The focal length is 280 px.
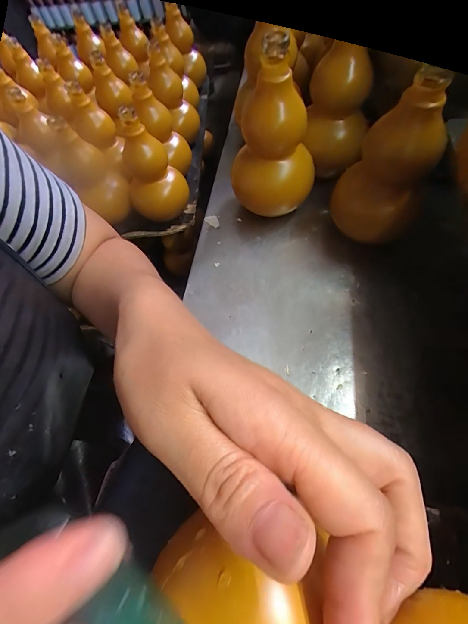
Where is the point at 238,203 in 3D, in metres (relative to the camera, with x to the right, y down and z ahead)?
(0.007, -0.147, 0.382)

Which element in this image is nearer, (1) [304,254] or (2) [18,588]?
(2) [18,588]

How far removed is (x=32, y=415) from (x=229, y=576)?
0.163 meters

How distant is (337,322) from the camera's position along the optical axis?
311mm

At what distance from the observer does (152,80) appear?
52.0cm

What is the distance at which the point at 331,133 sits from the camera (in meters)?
0.320

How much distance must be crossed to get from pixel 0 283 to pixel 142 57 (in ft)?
2.188

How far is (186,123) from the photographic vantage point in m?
0.603

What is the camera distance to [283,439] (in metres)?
0.086

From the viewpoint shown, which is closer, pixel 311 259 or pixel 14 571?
pixel 14 571

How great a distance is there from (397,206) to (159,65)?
1.586ft

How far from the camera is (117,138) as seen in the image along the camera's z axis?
21.24 inches

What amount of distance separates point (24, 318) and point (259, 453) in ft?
0.590

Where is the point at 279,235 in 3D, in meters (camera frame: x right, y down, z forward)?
(0.061, -0.103, 0.378)

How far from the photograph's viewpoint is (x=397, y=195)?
28.4 centimetres

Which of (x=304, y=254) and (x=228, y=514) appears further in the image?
(x=304, y=254)

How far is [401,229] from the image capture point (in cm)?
32.0

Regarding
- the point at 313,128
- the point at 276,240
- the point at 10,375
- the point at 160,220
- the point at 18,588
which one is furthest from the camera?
the point at 160,220

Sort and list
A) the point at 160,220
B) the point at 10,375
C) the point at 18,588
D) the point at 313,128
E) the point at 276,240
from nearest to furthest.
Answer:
1. the point at 18,588
2. the point at 10,375
3. the point at 313,128
4. the point at 276,240
5. the point at 160,220

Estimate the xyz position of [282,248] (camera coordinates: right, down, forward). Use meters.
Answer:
(0.062, -0.082, 0.368)

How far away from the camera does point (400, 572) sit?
8.5 cm

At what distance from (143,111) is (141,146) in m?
0.097

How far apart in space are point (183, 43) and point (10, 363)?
2.483 ft
